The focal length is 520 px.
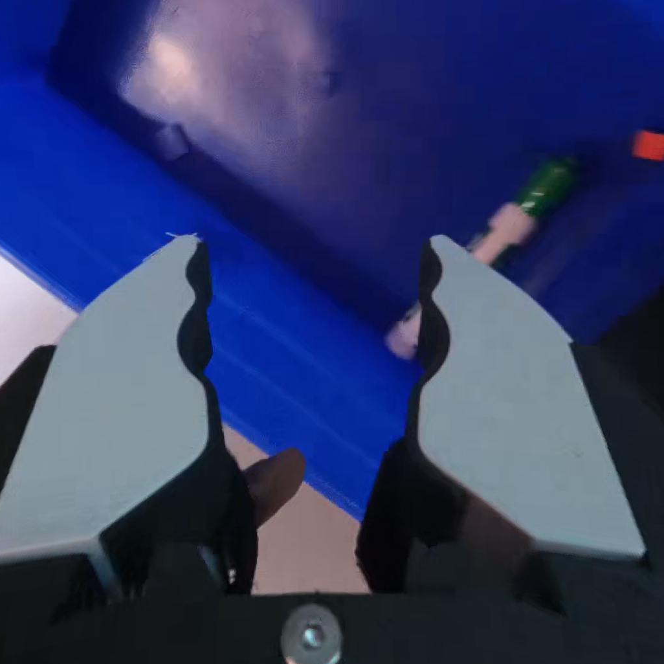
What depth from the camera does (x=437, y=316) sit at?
99 millimetres

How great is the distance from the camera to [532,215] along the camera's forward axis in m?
0.22

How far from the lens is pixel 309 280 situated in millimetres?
283

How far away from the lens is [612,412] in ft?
0.26

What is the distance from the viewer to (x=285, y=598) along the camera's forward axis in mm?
56

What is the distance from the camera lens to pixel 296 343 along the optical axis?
0.813 feet

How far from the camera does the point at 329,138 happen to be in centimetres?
24.1

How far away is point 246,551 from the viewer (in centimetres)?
11.1

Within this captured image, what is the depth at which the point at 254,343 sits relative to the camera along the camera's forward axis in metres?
0.23
